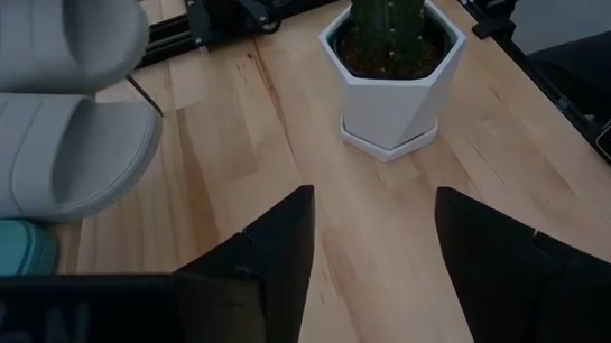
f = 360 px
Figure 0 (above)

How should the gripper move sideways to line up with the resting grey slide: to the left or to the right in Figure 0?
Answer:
Left
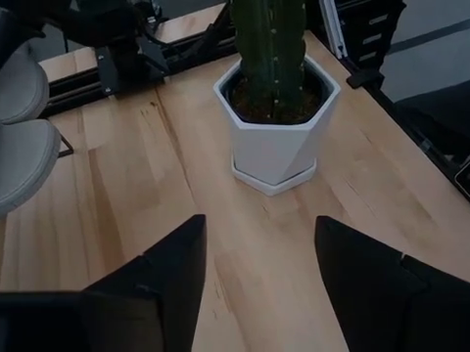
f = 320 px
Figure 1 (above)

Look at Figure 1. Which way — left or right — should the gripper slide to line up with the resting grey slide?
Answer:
Left
